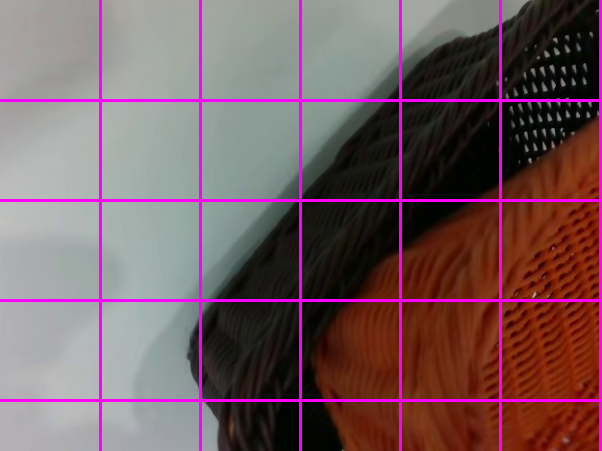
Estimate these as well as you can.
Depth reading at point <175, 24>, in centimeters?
24.0
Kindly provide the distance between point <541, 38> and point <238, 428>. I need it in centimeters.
19.5
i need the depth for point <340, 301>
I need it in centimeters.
20.5
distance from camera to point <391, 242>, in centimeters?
21.5
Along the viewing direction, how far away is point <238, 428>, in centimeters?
18.5
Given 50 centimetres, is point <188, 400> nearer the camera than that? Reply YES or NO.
YES
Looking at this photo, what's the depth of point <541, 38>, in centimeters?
24.4
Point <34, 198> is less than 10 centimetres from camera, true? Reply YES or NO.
NO
